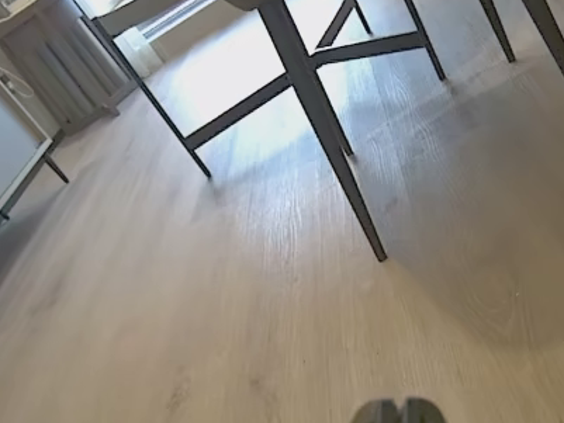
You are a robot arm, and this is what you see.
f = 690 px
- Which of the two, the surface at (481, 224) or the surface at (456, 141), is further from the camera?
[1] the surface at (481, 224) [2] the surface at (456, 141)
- 2
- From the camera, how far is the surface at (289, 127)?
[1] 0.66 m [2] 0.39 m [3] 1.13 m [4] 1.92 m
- 4
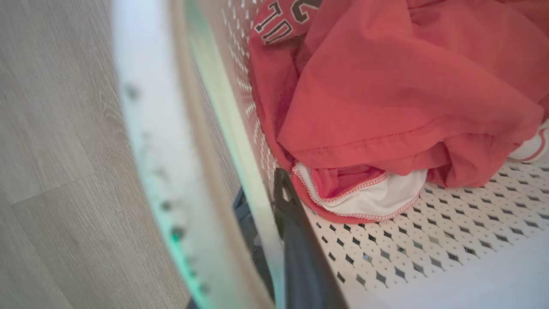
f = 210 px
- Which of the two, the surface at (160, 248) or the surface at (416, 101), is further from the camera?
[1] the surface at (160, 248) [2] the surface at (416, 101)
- 1
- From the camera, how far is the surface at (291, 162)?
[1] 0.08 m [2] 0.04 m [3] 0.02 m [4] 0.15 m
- 4
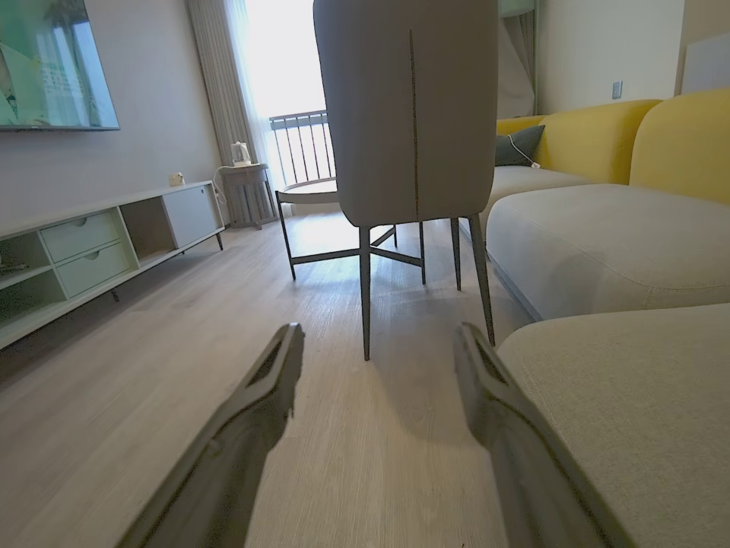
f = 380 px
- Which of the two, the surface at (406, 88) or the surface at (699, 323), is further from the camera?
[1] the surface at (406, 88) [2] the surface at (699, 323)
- 1
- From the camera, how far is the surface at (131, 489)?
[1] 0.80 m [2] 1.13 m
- 1
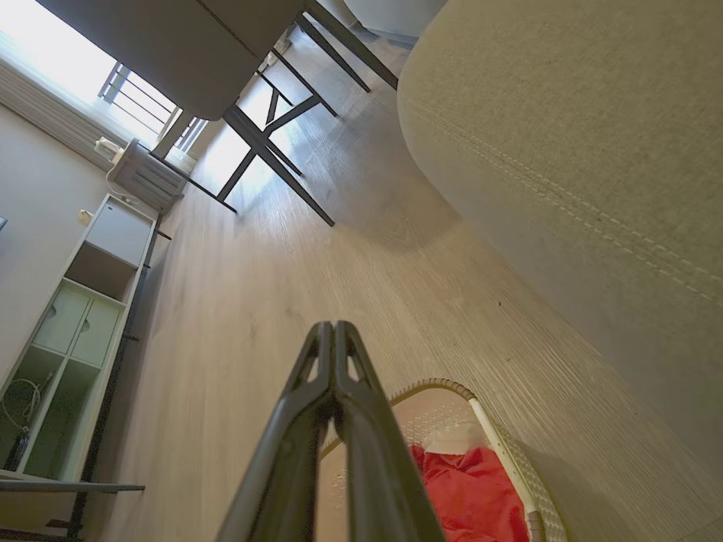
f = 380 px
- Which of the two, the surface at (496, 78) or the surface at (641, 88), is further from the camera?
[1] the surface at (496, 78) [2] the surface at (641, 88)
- 1
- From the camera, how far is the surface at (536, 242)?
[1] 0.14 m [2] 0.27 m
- 2
